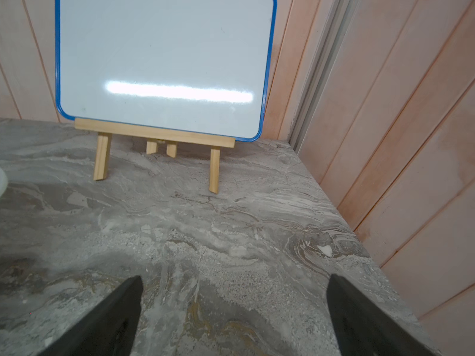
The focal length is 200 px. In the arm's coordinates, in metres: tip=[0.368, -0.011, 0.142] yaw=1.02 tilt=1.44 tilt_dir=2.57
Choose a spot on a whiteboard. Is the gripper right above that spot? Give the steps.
Whiteboard: at (164, 55)
Spot straight below the gripper: below the image
Error right in the image ≈ -0.120 m
Error up in the image ≈ 0.274 m
Image right, in the arm's axes = (cos(yaw), sin(yaw)) = (cos(1.02), sin(1.02)) = (0.523, 0.852)
Image up, in the arm's axes = (-sin(yaw), cos(yaw)) = (-0.852, 0.523)
Move = error right × image right + error up × image up = -0.120 × (0.523, 0.852) + 0.274 × (-0.852, 0.523) = (-0.296, 0.041) m
New position = tip + move = (0.368, -0.011) + (-0.296, 0.041) = (0.072, 0.030) m
Length of the move = √((-0.296)² + 0.041²) = 0.299 m
Lined up (within 0.02 m)? 0.299 ≥ 0.02, so no
